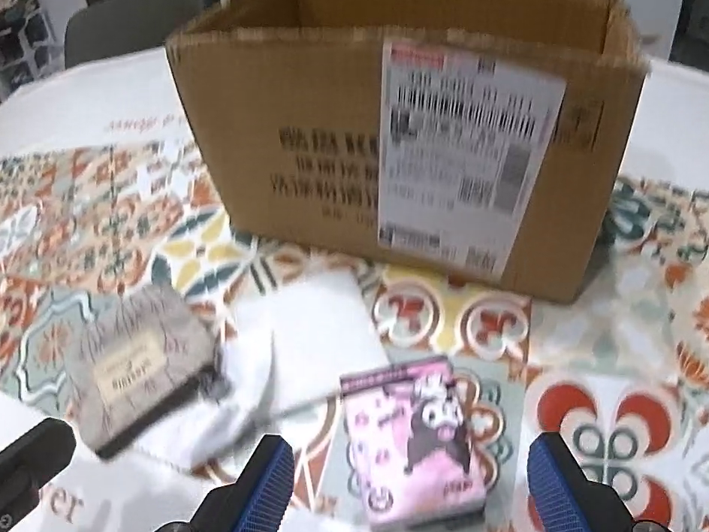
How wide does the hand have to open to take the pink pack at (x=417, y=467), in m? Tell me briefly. My estimate is 0.050 metres.
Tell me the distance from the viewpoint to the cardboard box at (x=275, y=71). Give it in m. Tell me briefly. About 0.181 metres.
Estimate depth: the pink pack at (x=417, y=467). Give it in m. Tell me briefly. It's 0.183 metres away.
